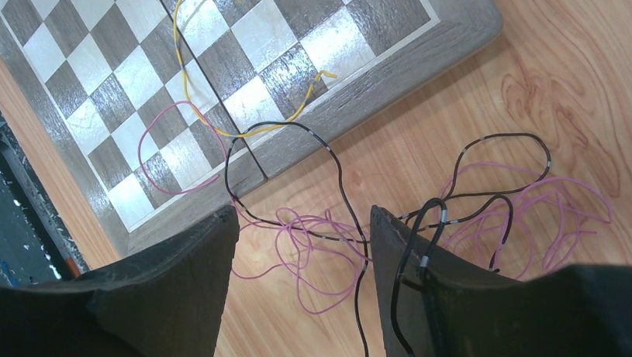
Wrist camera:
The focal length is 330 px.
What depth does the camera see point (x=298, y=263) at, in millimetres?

233 millimetres

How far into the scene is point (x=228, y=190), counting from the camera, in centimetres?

20.6 centimetres

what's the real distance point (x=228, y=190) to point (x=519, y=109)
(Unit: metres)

0.170 metres

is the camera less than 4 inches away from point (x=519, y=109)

no

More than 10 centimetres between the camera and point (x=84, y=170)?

yes

